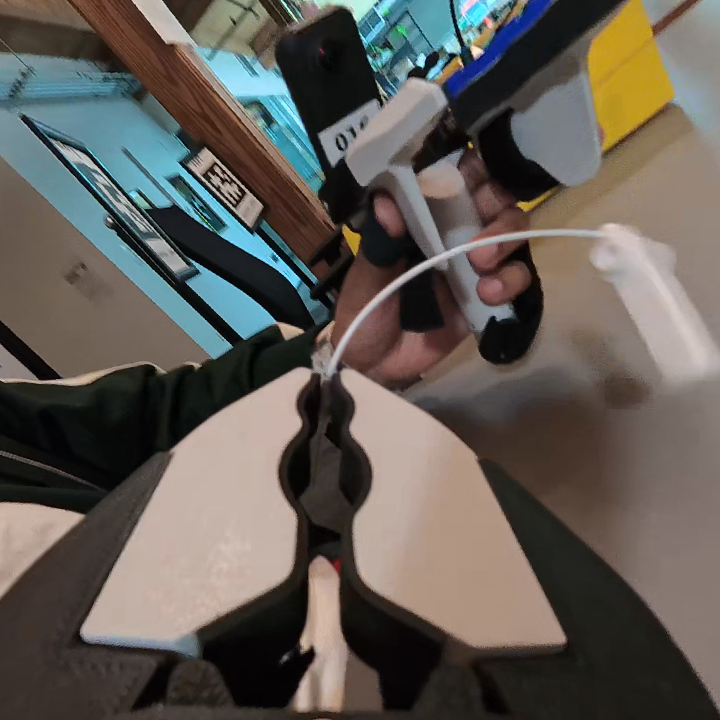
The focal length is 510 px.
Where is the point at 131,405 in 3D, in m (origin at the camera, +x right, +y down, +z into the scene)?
(-0.204, 0.041, 0.434)

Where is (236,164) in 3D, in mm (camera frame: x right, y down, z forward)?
(-454, -691, 1855)

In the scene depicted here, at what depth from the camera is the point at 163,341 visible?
418.3 cm

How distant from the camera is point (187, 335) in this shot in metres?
4.180

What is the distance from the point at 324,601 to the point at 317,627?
0.060ft

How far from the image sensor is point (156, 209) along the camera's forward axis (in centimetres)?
128.8

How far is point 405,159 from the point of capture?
18.6cm

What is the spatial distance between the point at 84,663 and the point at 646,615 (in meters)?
0.074

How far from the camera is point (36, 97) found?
174.22 inches

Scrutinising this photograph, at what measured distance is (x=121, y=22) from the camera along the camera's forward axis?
1.686m

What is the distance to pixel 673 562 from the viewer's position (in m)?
0.159

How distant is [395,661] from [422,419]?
0.050 metres

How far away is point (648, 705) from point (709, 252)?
26.5 cm

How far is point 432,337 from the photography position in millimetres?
286

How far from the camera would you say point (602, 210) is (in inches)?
15.31

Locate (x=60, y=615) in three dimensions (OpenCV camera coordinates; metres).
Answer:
(-0.040, 0.034, 0.062)
